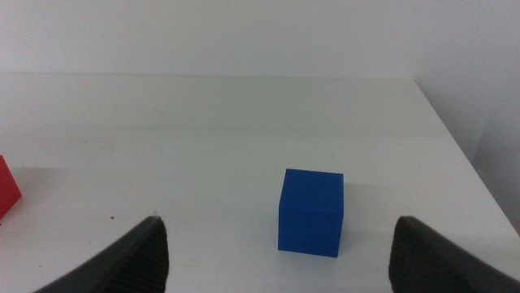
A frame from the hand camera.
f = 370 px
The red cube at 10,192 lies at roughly 0.352 m from the camera.
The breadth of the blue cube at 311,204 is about 0.048 m.
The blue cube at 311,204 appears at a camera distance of 0.281 m.
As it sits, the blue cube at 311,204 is 0.057 m tall.
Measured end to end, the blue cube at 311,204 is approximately 0.068 m.
